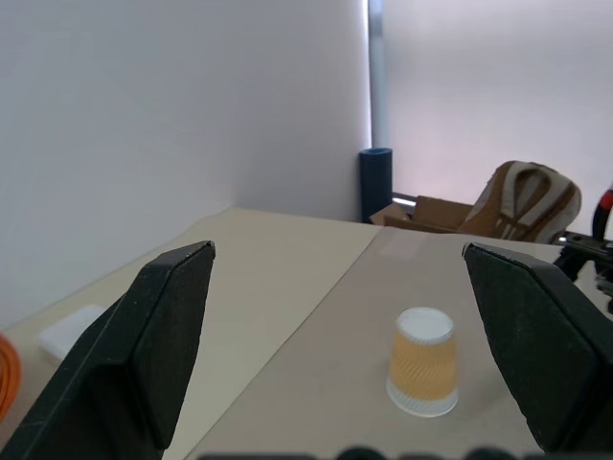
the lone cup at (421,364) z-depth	353 millimetres
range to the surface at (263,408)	377 millimetres
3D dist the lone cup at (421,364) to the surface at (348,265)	293 millimetres
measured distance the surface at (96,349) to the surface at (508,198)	1145 millimetres
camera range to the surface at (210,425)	363 millimetres
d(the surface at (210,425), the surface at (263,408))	53 millimetres
